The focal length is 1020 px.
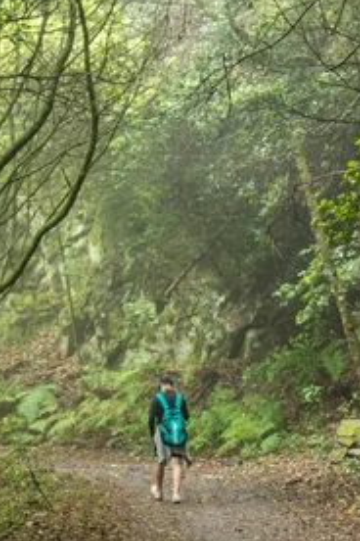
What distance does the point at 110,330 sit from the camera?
27.7 metres

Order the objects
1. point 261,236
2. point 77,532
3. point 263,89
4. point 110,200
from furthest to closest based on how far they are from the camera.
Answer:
point 110,200, point 261,236, point 263,89, point 77,532

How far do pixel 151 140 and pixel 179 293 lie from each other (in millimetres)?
3997

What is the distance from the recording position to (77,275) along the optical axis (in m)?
29.8

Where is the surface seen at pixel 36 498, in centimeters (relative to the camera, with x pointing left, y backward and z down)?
(193, -1341, 306)

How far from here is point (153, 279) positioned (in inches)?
1052

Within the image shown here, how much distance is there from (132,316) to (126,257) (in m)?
2.06

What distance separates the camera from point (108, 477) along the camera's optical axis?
17.7 m

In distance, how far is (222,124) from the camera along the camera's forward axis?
879 inches

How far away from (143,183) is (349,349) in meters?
7.32

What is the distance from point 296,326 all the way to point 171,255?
4104 millimetres

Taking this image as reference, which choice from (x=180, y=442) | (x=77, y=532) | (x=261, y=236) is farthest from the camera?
(x=261, y=236)

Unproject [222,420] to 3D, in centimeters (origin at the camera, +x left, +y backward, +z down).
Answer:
(-90, -2184, 322)

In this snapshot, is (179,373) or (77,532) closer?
(77,532)

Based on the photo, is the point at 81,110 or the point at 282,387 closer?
the point at 81,110

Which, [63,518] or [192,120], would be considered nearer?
[63,518]

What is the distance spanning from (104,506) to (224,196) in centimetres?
1111

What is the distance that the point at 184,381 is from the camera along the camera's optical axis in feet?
78.9

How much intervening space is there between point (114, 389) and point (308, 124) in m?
9.52

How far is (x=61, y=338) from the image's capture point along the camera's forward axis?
29631 mm

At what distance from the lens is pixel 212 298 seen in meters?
24.7

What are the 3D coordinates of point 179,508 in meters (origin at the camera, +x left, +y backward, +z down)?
(0.01, -14.16, 3.34)

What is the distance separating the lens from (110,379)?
84.0 ft
